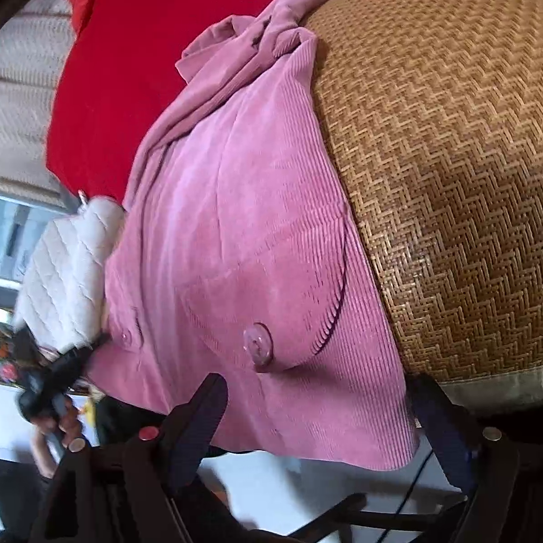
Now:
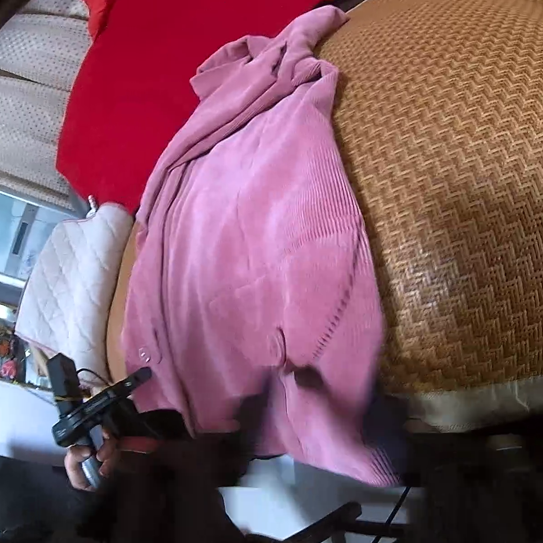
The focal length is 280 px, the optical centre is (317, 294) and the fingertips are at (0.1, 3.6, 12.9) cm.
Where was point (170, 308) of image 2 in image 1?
[153, 299]
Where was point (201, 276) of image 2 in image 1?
[177, 264]
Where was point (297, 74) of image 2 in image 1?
[278, 45]
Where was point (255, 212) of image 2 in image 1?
[233, 194]
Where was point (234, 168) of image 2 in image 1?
[213, 148]
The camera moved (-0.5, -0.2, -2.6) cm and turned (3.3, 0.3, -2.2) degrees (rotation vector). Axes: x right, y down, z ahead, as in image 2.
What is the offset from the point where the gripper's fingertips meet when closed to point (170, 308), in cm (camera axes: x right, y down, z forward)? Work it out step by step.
Match in image 1: (153, 299)
Lens distortion: too large to triangulate
Depth by eye ≈ 21.4 cm
Right of the camera ≈ -12.5 cm
Down from the camera ≈ 1.2 cm
From the fingertips = (right, down, depth) - fingertips = (-12.5, 1.2, 21.4) - (0.1, 3.6, 12.9) = (-12.6, -2.4, 8.5) cm
Is that point where the fingertips would close? no
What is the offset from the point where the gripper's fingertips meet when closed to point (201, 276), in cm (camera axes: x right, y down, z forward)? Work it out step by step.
Match in image 1: (177, 264)
Lens distortion: too large to triangulate
Depth by eye ≈ 18.8 cm
Right of the camera ≈ -8.3 cm
Down from the camera ≈ -1.3 cm
From the fingertips = (right, down, depth) - fingertips = (-8.3, -1.3, 18.8) - (0.1, 3.6, 12.9) = (-8.4, -4.9, 5.9) cm
Is that point where the fingertips would close? no
